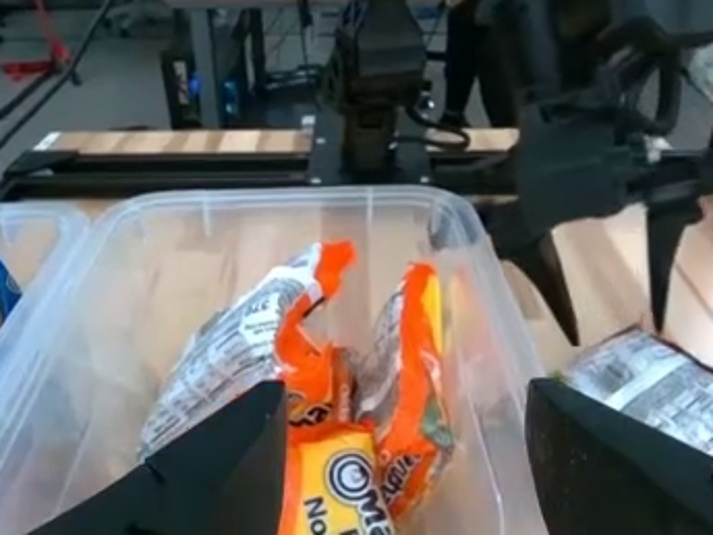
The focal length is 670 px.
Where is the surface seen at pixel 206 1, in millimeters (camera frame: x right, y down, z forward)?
(-436, -768, 1951)

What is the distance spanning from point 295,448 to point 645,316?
1.151 ft

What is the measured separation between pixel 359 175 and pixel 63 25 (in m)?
4.377

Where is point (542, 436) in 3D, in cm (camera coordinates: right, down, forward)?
(2.7, 2.5, 9.8)

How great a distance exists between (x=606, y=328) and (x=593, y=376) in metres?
0.122

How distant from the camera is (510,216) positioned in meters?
0.396

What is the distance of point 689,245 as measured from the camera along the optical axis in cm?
62.6

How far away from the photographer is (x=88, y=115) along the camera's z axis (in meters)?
3.156

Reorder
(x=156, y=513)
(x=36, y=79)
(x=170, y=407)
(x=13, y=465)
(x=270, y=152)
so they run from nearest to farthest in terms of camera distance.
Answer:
(x=156, y=513)
(x=13, y=465)
(x=170, y=407)
(x=270, y=152)
(x=36, y=79)

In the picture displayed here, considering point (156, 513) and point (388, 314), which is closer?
point (156, 513)

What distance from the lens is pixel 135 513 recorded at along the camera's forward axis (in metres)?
0.062

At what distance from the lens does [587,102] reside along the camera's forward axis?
34.6 centimetres

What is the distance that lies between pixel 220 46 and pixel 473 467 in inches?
82.99

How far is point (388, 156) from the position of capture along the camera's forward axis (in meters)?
0.687

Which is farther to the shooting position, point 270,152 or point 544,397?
point 270,152

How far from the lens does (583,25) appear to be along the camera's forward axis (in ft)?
1.094

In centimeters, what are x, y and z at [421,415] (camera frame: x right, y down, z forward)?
(2.8, 6.4, 28.6)

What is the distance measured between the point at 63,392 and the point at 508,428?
0.170 metres

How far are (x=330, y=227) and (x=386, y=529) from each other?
0.167m

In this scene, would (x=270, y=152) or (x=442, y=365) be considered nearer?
(x=442, y=365)

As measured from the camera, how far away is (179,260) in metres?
0.372

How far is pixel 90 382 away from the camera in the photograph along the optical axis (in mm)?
283

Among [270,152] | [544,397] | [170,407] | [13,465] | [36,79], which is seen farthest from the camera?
[36,79]
